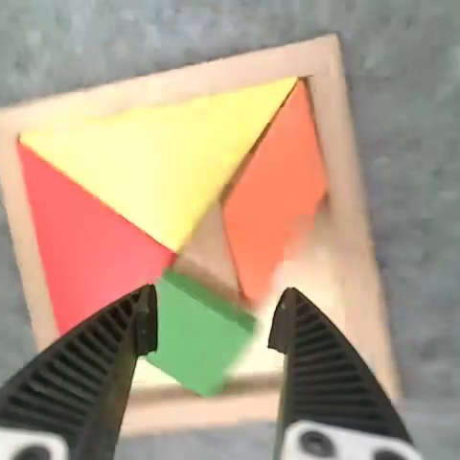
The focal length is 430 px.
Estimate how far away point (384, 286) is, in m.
0.148
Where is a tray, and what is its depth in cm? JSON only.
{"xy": [158, 86], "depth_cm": 14.4}
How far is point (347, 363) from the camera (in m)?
0.094
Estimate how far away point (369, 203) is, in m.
0.146
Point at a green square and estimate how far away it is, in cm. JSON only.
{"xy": [200, 331], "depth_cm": 14.6}
